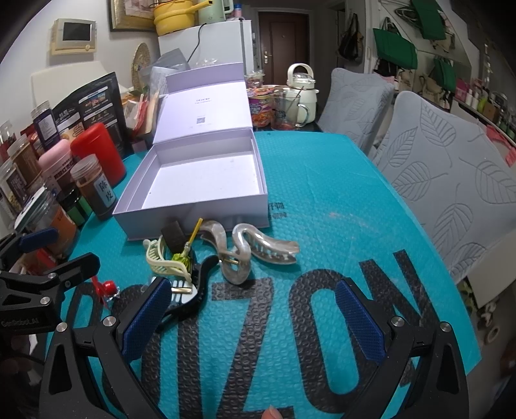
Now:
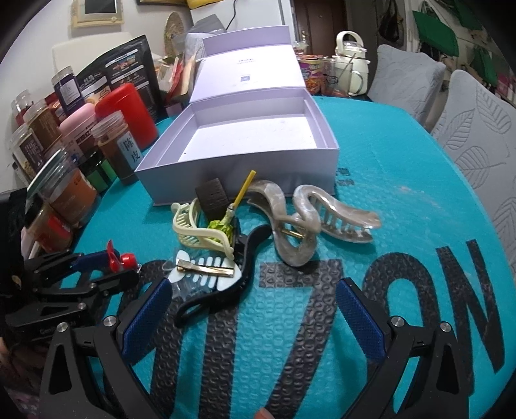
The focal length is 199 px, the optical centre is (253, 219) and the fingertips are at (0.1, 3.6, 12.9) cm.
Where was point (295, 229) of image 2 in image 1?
[233, 258]
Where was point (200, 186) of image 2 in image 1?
[164, 227]
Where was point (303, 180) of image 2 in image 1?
[242, 218]
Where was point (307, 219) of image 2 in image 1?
[241, 251]
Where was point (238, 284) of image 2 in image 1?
[195, 298]
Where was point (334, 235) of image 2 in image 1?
[265, 260]
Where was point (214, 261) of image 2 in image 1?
[178, 283]
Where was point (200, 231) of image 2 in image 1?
[167, 263]
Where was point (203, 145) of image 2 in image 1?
[165, 186]
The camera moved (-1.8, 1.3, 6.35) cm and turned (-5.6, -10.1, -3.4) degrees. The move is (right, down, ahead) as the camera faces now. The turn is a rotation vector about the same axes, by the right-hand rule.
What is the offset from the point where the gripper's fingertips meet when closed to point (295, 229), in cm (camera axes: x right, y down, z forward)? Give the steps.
Same point in image 1: (233, 258)
Lens distortion: small
Without the rotation = (233, 258) rotated by (5.6, 10.1, 3.4) degrees = (267, 238)
Disparity in x = 267 − 295 = -28 px
Pixels from centre = 267 − 253 = 14 px
Depth = (focal length × move right − pixels from centre × move ahead) ÷ disparity = (199 × (-1.8) − 14 × 6.35) ÷ (-28) = (-358.2 − 88.9) ÷ (-28) = -447.1 ÷ (-28) = 16.0 cm
Right of the camera = (x − centre x) × depth ÷ focal length = (295 − 253) × 16.0 ÷ 199 = 3.4 cm
Down from the camera = (y − centre y) × depth ÷ focal length = (229 − 219) × 16.0 ÷ 199 = 0.8 cm
Offset = (right, down, depth) − fingertips = (3.4, 0.8, 16.0) − (0.1, 3.6, 12.9) = (3.3, -2.8, 3.1) cm
If I closed now, would that point be between the fingertips? no
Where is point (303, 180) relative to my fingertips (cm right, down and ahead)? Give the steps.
Same point in image 1: (242, 218)
Lens distortion: too large to triangulate
Depth ≈ 19.0 cm
Right of the camera ≈ 4.9 cm
Down from the camera ≈ -3.9 cm
Offset = (right, down, depth) − fingertips = (4.9, -3.9, 19.0) − (0.1, 3.6, 12.9) = (4.8, -7.5, 6.1) cm
If I closed now, would that point be between the fingertips? no
